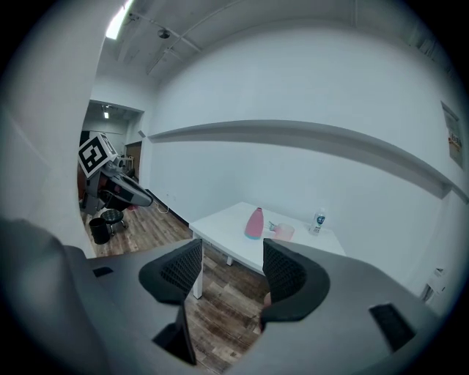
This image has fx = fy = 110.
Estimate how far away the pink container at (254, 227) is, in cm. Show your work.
Actual span: about 15.3 cm
Edge pixels: (251, 238), (259, 207)
Span in pixels = sqrt((259 - 251)^2 + (238 - 207)^2) = 32 px
Depth = focal length * actual span / span in pixels = 110 * 15.3 / 32 = 52.6 cm
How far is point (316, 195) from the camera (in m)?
0.762
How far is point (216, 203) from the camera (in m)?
1.320
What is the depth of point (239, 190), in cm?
113.3
